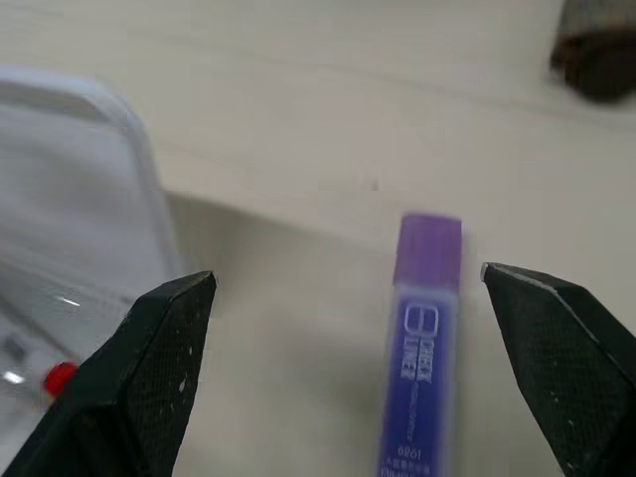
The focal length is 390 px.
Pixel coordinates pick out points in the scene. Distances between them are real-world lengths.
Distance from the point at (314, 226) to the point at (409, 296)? 5.7 cm.
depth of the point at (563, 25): 20.1 cm.
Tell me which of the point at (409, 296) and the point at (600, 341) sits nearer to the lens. The point at (600, 341).
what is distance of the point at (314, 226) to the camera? 18.5 cm.
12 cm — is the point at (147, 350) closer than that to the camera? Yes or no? Yes.
